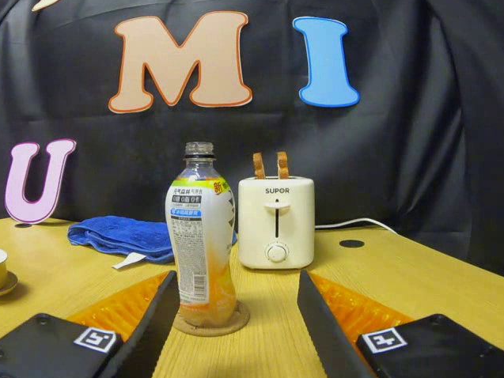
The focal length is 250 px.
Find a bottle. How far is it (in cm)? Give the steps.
Location: (199, 195)
Opposite edges: (170, 235), (233, 233)
Span in the image = sqrt((233 - 170)**2 + (235 - 233)**2) = 63 px
Physical span ~ 5.5 cm
Distance = focal length * physical span / span in the image = 250 * 5.5 / 63 = 21.8 cm
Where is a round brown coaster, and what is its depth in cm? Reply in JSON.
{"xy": [241, 314], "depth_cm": 24.3}
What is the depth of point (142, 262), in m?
0.398
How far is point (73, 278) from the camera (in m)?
0.292
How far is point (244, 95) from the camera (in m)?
0.613
